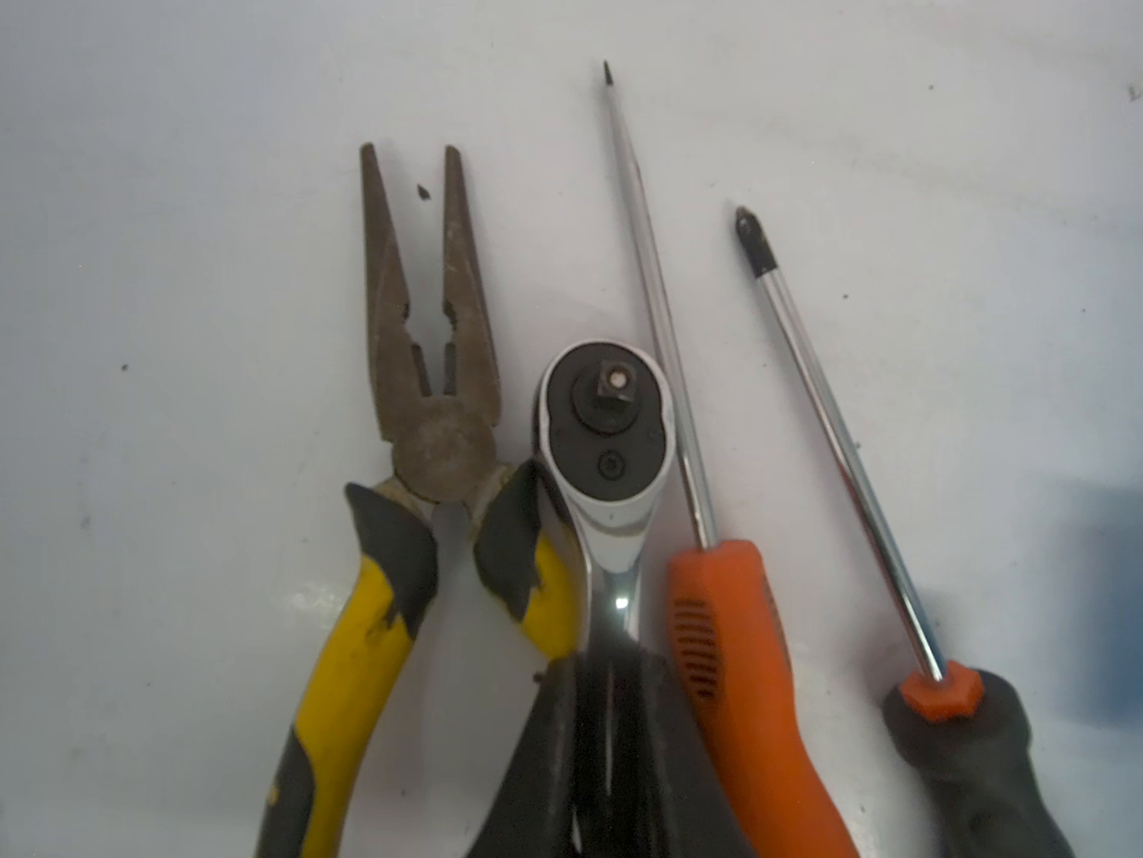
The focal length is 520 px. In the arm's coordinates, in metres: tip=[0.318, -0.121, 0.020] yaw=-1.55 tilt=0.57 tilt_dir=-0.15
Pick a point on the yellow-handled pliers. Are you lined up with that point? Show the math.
Yellow-handled pliers: at (439, 427)
Going straight down, the gripper lands at: (605, 694)
Offset right in the picture ≈ -0.030 m
Offset up in the picture ≈ 0.046 m
Picture right, in the arm's axes = (cos(yaw), sin(yaw)) = (cos(-1.55), sin(-1.55)) = (0.021, -1.000)
Picture up, in the arm's axes = (-sin(yaw), cos(yaw)) = (1.000, 0.021)
Move = offset right × picture right + offset up × picture up = -0.030 × (0.021, -1.000) + 0.046 × (1.000, 0.021) = (0.045, 0.031) m
Target = tip + move = (0.318, -0.121) + (0.045, 0.031) = (0.363, -0.090) m
Length of the move = √(0.045² + 0.031²) = 0.055 m
Lined up (within 0.02 m)? 0.055 ≥ 0.02, so no
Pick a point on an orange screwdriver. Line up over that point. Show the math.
Orange screwdriver: at (726, 636)
Going straight down, the gripper lands at: (605, 694)
Offset right in the picture ≈ 0.022 m
Offset up in the picture ≈ 0.010 m
Picture right, in the arm's axes = (cos(yaw), sin(yaw)) = (cos(-1.55), sin(-1.55)) = (0.021, -1.000)
Picture up, in the arm's axes = (-sin(yaw), cos(yaw)) = (1.000, 0.021)
Move = offset right × picture right + offset up × picture up = 0.022 × (0.021, -1.000) + 0.010 × (1.000, 0.021) = (0.010, -0.022) m
Target = tip + move = (0.318, -0.121) + (0.010, -0.022) = (0.328, -0.143) m
Length of the move = √(0.010² + (-0.022)²) = 0.024 m
Already lined up (within 0.02 m)? 0.024 ≥ 0.02, so no
